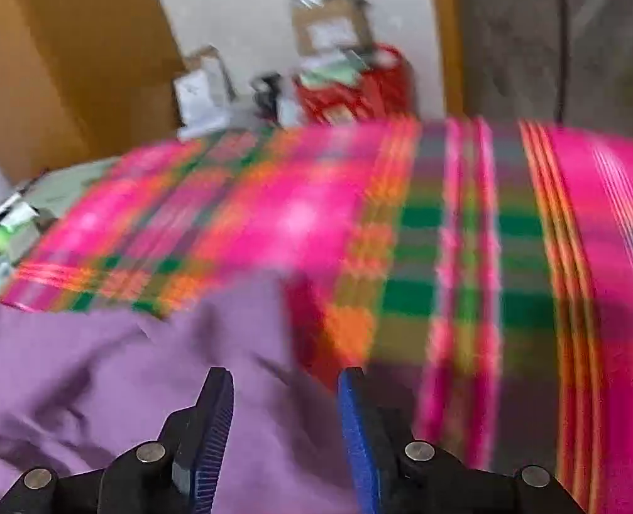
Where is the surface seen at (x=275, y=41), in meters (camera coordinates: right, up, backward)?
(-0.129, 0.744, -1.186)

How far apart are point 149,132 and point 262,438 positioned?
52.02 inches

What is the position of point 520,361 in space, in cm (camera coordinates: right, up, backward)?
(11.5, -5.7, -19.0)

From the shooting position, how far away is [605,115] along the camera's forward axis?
3.742ft

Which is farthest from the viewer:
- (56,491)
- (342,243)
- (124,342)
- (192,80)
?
(192,80)

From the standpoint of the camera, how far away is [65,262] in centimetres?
36.9

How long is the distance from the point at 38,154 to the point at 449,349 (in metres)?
1.506

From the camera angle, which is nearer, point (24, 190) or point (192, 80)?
point (24, 190)

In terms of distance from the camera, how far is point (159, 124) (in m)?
1.285

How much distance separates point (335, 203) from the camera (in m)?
0.326

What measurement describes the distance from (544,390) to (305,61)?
1.117 metres

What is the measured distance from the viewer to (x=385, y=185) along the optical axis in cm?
33.0

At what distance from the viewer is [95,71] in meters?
0.982

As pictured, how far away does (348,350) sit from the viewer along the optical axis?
222mm

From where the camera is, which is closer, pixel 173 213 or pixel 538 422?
pixel 538 422

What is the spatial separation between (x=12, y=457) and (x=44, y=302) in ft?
0.628

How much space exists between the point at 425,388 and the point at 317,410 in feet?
0.193

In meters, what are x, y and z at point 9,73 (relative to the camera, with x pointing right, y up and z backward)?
(-0.979, 0.621, -0.864)

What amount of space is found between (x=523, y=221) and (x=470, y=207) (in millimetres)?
44

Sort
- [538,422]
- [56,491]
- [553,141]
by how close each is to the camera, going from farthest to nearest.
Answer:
[553,141]
[538,422]
[56,491]

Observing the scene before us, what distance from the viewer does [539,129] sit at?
0.350m

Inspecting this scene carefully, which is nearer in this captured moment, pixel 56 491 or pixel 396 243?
pixel 56 491

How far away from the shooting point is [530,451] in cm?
15.4
